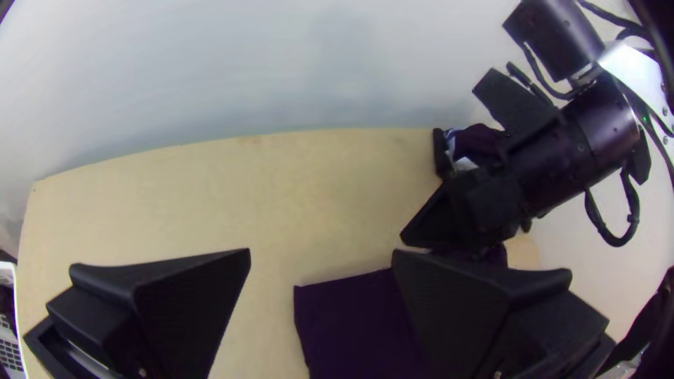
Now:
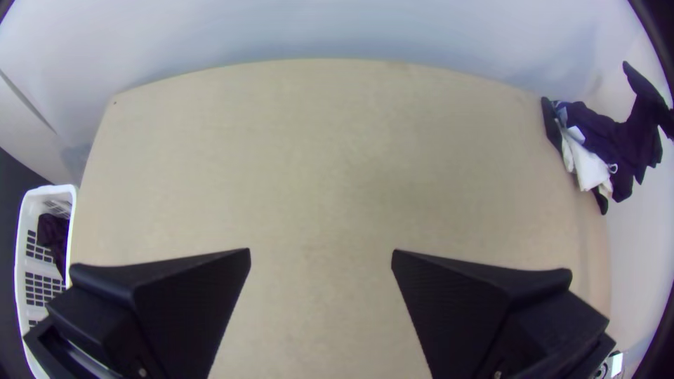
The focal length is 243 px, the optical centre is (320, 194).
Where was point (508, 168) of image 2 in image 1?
[371, 227]
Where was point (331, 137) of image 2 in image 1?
[176, 230]
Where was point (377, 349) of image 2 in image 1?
out of view
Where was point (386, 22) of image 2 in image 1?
[235, 96]
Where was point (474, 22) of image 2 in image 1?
[333, 72]
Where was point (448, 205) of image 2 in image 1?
[287, 283]
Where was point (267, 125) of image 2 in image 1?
[129, 222]
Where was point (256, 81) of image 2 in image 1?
[125, 176]
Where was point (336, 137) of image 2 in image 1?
[179, 229]
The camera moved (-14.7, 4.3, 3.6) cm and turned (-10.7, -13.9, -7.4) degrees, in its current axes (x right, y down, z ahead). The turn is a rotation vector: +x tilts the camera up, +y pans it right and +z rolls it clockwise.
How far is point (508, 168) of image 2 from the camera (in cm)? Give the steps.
Same point in image 1: (371, 227)
Lens distortion: too large to triangulate
Estimated depth ≈ 30.9 cm
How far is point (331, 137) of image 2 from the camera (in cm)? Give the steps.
Same point in image 1: (176, 230)
Lens distortion: too large to triangulate
Estimated depth ≈ 31.4 cm
